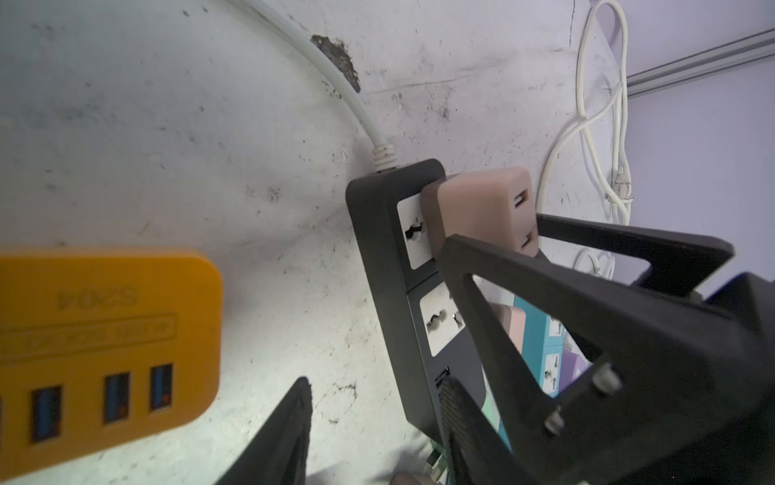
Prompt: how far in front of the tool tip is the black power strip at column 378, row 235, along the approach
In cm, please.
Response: 6.2 cm forward.

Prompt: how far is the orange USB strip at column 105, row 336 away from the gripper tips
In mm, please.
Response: 80 mm from the fingertips.

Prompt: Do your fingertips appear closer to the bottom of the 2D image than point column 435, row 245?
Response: Yes.

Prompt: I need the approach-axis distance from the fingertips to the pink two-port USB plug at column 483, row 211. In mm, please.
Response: Around 45 mm forward.

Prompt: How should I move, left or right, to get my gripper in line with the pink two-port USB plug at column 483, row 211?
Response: I'm going with right.

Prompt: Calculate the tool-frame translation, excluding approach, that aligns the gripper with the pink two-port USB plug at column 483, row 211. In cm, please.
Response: Go 4.4 cm right and 4.6 cm up.

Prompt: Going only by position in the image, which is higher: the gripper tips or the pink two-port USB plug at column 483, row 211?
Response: The pink two-port USB plug at column 483, row 211 is higher in the image.

